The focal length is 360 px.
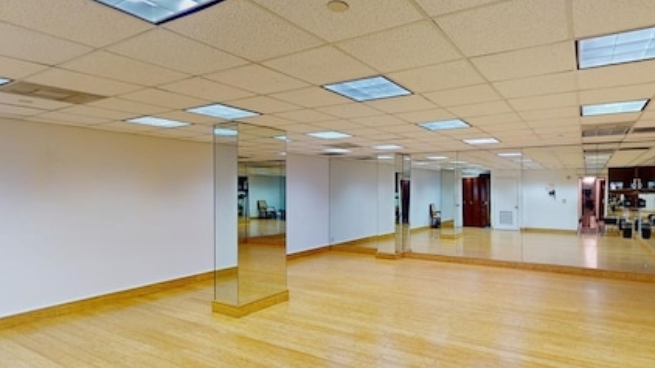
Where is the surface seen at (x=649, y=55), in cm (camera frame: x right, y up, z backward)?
(223, 89, -217)

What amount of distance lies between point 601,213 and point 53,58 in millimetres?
10803

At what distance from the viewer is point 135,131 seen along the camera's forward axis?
606 centimetres

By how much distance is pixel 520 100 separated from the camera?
11.1 feet

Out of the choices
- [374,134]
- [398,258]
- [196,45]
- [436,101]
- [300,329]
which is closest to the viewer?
[196,45]

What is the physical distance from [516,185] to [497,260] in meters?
2.32

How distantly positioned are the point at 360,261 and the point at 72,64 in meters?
6.77

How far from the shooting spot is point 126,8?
6.82ft

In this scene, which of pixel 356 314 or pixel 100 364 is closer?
pixel 100 364

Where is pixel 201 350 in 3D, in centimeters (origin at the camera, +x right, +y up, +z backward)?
(-127, -174, -407)

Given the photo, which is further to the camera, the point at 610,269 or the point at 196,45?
the point at 610,269

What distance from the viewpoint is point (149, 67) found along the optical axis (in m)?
2.95

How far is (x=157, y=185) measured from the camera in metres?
6.69

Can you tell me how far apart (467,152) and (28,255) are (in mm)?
7534

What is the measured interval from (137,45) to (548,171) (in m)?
10.1

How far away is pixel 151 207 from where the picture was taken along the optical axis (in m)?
6.61

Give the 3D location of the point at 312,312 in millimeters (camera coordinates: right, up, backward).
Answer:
(-147, -1760, -5029)

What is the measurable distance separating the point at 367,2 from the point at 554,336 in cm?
402

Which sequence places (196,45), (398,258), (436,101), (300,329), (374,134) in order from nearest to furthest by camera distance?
(196,45) < (436,101) < (300,329) < (374,134) < (398,258)

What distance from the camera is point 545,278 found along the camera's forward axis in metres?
6.20

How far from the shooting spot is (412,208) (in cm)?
920

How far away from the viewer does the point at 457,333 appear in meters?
4.00

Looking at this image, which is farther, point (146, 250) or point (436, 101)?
point (146, 250)
